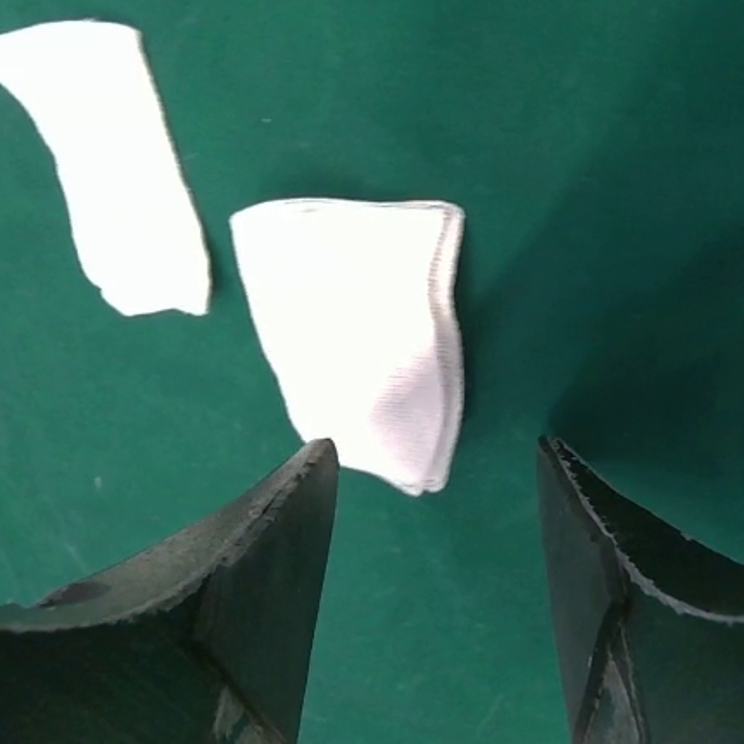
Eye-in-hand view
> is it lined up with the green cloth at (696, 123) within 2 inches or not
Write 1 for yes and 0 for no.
0
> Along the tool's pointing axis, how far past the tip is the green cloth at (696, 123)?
The forward offset of the green cloth at (696, 123) from the gripper's fingertips along the gripper's pointing direction is 0.017 meters.
